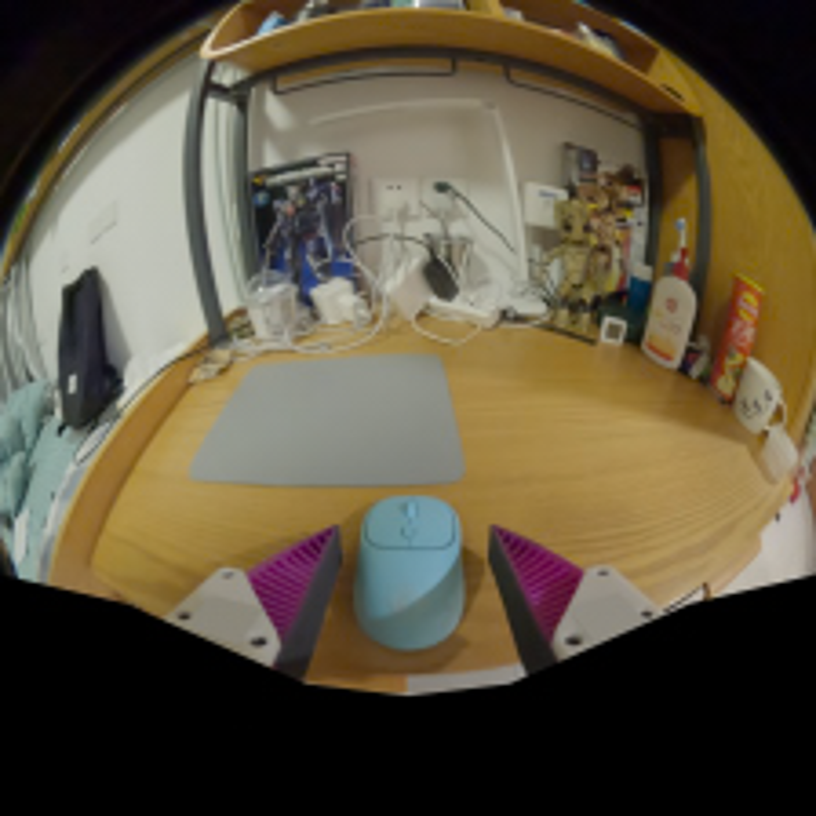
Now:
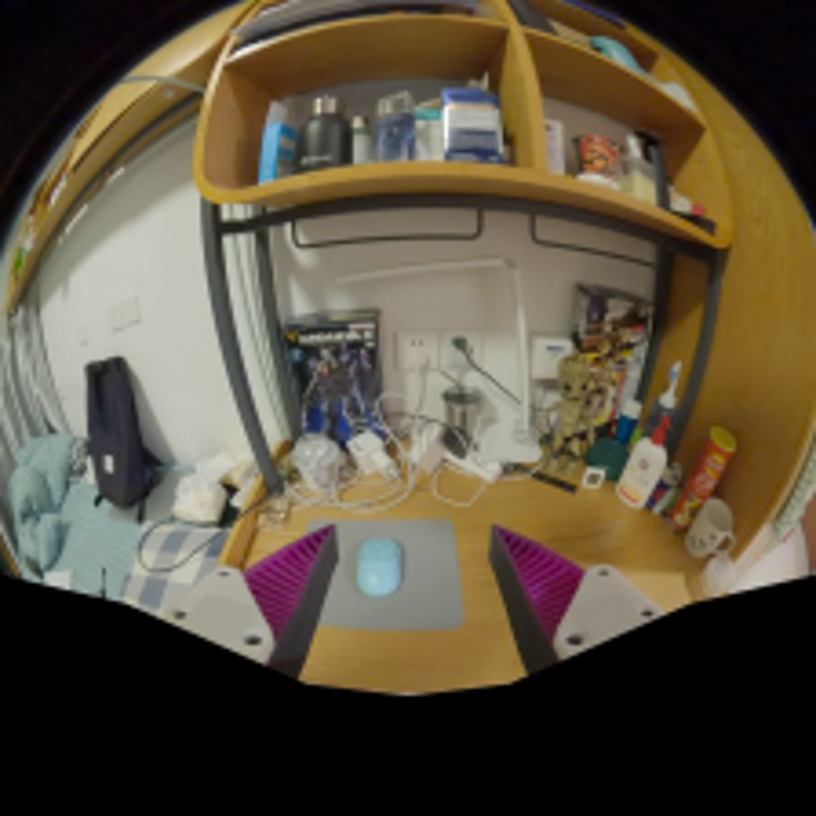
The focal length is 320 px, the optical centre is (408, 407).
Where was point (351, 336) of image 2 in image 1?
[321, 171]
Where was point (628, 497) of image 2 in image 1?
[658, 353]
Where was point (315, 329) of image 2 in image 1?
[282, 169]
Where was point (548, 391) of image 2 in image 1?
[546, 249]
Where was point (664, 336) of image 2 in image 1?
[664, 209]
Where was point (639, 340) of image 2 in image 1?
[638, 202]
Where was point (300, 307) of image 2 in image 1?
[272, 165]
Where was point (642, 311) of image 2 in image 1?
[636, 175]
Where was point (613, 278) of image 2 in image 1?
[601, 147]
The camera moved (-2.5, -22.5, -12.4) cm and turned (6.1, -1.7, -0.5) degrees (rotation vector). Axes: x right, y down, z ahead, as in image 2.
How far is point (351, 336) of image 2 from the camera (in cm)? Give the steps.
Match in image 1: (321, 171)
Lens distortion: too large to triangulate
Depth by eye ≈ 58.5 cm
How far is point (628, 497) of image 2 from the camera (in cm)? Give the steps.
Match in image 1: (658, 353)
Lens distortion: too large to triangulate
Depth by eye ≈ 50.9 cm
